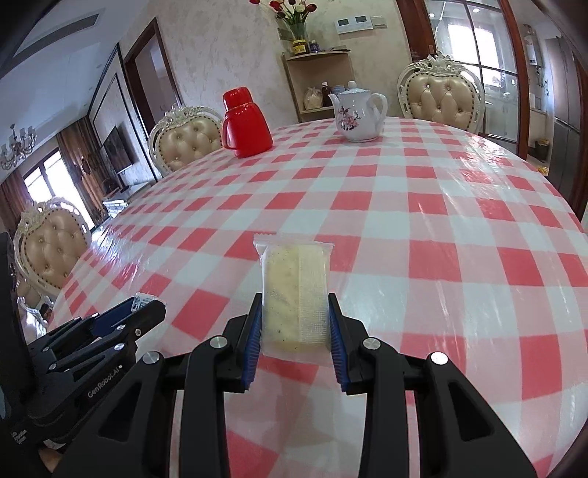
**Tell me the distance from the camera to pixel 240,338. Give it in millimetres. Use a full sentence.**
Pixel 240,338 lies at roughly 81 mm from the camera.

**Say how much deeper pixel 354,101 sits than pixel 244,352. Give it in millimetres. Use a full sentence.**
Along the viewing axis, pixel 354,101 lies beyond pixel 244,352 by 399 mm.

**Between pixel 413,124 and pixel 159,149, which is at greater depth? Use a full sentence.**
Between pixel 159,149 and pixel 413,124, the one that lies farther from the camera is pixel 159,149.

**How far away from the viewer does pixel 456,291 sit (millimetres)? Use a full sentence.**
The depth of pixel 456,291 is 160 mm.

**Quick one: depth of pixel 387,154 (millimetres)? Use a full sentence.**
Pixel 387,154 sits 438 mm from the camera.

